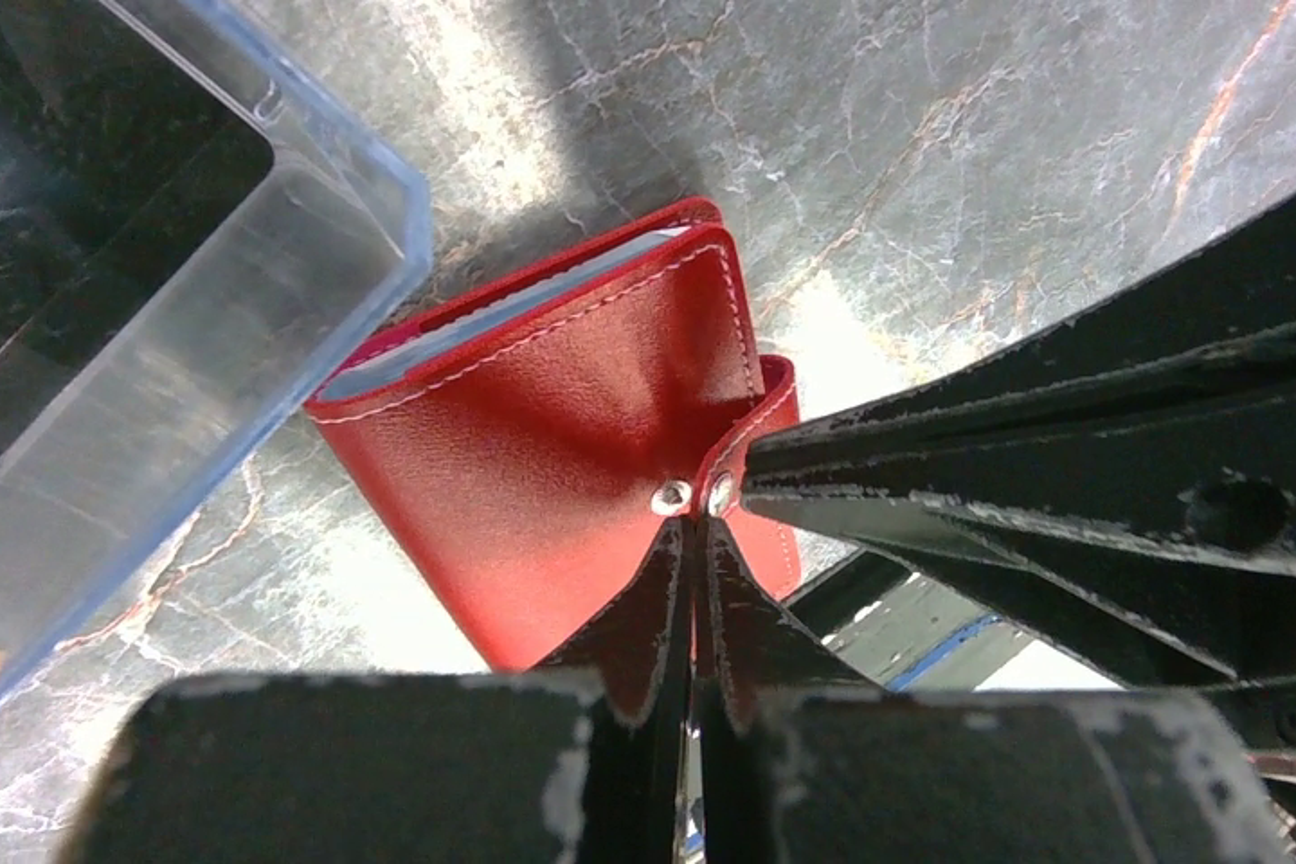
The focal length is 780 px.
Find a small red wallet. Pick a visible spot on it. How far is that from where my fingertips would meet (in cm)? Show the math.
Where the fingertips would meet: pixel (695, 532), depth ≈ 14.9 cm
Small red wallet: pixel (542, 418), depth ≈ 13.0 cm
Ahead = object depth - fingertip depth = 13.0 - 14.9 = -1.9 cm
Right of the fingertips ≈ -2.5 cm
Down from the fingertips ≈ -2.1 cm
Distance = sqrt(ahead^2 + right^2 + down^2) = sqrt((-1.9)^2 + (-2.5)^2 + (-2.1)^2) = 3.8 cm
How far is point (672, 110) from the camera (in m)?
0.134
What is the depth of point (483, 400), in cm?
12.4
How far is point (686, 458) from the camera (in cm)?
15.1
